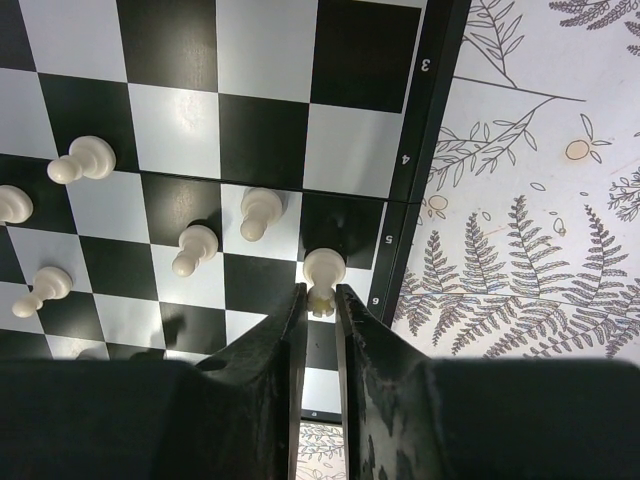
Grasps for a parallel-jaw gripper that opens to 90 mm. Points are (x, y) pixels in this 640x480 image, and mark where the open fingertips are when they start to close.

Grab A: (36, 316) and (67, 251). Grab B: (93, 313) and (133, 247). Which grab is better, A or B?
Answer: A

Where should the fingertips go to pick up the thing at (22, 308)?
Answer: [[44, 247], [56, 320]]

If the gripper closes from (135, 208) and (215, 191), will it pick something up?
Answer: No

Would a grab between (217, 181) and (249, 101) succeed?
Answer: No

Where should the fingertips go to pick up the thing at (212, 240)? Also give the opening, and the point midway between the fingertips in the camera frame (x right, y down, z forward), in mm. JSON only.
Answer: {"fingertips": [[144, 245], [247, 240]], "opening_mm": 44, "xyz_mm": [-52, -1, 158]}

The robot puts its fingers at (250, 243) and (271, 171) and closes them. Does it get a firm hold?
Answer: Yes

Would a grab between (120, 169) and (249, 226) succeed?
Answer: No

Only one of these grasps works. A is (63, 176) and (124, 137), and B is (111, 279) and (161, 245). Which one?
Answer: A

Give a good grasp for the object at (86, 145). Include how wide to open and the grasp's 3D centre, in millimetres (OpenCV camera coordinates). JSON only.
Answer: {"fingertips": [[42, 75], [133, 229]], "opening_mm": 60, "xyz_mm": [-85, -31, 143]}

